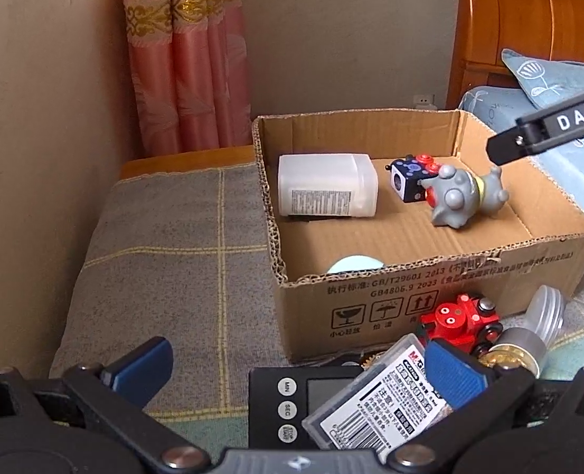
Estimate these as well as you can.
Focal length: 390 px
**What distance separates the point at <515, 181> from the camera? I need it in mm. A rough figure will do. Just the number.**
345

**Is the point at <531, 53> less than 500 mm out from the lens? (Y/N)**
N

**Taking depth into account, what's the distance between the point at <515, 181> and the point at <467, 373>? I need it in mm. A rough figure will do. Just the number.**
312

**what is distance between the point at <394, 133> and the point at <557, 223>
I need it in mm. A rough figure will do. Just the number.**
212

